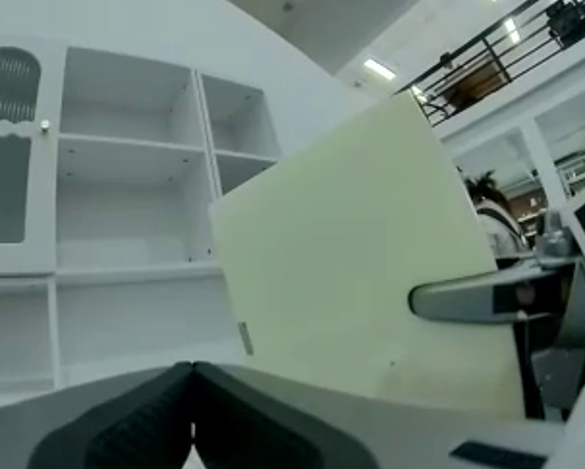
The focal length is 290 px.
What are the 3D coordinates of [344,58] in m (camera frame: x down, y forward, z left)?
(-3.247, 5.210, -1.153)

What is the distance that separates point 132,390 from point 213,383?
0.090 feet

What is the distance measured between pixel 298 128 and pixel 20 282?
1.364m

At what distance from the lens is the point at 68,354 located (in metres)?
0.576

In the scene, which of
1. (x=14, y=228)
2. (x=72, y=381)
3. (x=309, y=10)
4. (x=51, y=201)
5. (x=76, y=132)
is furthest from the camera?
(x=309, y=10)

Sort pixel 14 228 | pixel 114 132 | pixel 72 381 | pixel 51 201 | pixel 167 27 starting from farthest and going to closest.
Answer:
pixel 167 27
pixel 114 132
pixel 72 381
pixel 51 201
pixel 14 228

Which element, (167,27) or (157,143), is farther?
(167,27)

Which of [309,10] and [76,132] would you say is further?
[309,10]

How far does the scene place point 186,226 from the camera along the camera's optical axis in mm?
845

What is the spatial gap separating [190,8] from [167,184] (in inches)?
44.09

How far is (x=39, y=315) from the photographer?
53.9 cm

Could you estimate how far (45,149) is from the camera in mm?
443

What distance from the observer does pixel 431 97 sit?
460.2 centimetres

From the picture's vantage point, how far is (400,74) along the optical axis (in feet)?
19.874

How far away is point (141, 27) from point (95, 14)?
0.217 m

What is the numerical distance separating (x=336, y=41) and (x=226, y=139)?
4940 mm

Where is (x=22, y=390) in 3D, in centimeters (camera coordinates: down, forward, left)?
(41.6, 46.2, 62.1)

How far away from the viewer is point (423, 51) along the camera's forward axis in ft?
18.187

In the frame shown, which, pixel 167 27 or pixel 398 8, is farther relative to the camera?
pixel 398 8

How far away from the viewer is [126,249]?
73.9cm

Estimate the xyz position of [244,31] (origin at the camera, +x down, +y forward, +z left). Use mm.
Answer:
(-1162, 1461, 203)

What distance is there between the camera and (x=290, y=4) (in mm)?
3948

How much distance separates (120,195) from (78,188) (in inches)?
5.22
